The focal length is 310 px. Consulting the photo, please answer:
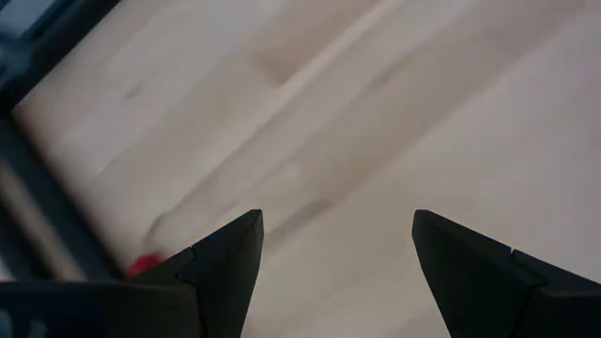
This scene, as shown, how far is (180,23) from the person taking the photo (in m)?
0.239

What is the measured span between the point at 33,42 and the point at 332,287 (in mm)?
300

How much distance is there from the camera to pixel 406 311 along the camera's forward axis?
218 millimetres

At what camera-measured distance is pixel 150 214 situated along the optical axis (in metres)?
0.239

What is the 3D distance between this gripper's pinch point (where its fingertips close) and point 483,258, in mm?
51

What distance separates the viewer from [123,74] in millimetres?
243

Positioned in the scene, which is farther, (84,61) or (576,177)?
(84,61)

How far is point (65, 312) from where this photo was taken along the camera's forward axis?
1.45 inches

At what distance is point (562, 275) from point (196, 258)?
79mm

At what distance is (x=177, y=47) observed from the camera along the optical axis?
0.239 meters

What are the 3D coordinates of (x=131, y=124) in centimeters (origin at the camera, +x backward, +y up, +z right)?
(-24.2, 3.9, -13.7)

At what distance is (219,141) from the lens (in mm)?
234

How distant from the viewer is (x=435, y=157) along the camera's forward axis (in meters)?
0.217

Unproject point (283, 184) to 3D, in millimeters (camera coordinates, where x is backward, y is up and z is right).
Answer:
(-229, -9, -15)

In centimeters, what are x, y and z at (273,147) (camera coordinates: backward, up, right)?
(-23.0, 1.9, -2.2)

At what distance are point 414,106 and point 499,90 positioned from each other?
0.059m

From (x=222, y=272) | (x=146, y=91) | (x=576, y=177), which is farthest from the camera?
(x=146, y=91)

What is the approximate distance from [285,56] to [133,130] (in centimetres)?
13.4

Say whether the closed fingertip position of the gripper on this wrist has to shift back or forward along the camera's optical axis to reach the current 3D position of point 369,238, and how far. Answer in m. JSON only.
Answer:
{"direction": "forward", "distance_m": 0.112}

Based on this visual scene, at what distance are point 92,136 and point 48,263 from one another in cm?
10.4

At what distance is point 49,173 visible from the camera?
24.9 cm

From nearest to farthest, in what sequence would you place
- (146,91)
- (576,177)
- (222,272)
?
(222,272), (576,177), (146,91)

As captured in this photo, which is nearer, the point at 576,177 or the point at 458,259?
the point at 458,259

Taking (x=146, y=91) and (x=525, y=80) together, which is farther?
(x=146, y=91)

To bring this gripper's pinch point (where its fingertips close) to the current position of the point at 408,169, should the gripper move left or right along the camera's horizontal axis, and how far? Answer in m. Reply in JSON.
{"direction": "right", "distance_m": 0.066}

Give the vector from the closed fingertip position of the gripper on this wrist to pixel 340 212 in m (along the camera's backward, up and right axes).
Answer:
(-0.114, -0.011, 0.017)

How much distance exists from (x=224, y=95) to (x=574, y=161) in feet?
0.830
